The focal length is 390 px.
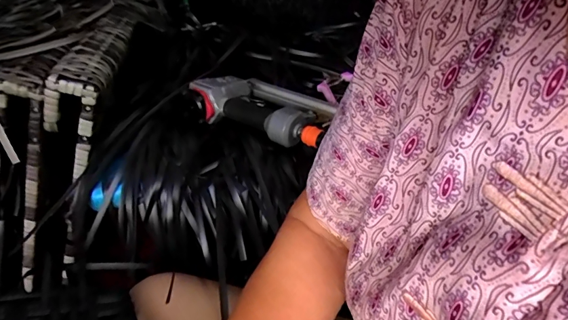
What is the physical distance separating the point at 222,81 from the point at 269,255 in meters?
0.364

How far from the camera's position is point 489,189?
181mm

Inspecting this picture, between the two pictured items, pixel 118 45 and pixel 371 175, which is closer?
pixel 371 175

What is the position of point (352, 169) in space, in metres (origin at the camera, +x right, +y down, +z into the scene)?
(0.053, 0.008, 0.300)

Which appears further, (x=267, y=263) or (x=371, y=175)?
(x=267, y=263)

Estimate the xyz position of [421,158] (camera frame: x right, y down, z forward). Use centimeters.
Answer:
(8.1, -0.1, 23.2)

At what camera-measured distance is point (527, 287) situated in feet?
0.488

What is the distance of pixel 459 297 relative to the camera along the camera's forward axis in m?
0.173

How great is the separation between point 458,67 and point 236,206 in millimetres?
375

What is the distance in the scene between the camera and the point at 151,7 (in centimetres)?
88.5

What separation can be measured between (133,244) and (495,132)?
1.628 ft

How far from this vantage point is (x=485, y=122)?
17.7cm

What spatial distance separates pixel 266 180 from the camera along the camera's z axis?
535 millimetres

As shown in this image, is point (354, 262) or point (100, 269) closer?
point (354, 262)

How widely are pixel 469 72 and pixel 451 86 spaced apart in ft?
0.068

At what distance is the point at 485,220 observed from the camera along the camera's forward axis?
0.180 metres

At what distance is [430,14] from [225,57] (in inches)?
23.60

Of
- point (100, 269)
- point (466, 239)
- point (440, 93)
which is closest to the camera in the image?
point (466, 239)

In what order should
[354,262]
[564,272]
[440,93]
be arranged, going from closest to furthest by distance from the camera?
[564,272] < [440,93] < [354,262]

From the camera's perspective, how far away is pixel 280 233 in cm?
36.4

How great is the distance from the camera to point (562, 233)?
5.82 inches

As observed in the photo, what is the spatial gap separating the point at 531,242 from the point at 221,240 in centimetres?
38.9

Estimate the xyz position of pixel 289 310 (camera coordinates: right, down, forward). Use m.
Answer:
(0.004, 0.113, 0.293)
